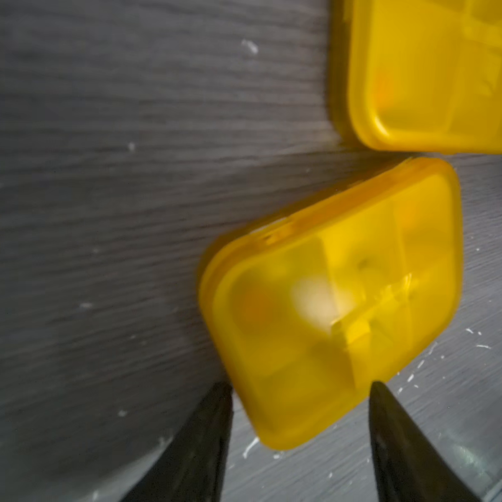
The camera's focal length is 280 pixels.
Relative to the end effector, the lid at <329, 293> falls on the right.
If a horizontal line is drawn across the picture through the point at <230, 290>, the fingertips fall below it.
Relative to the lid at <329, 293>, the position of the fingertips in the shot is lower.
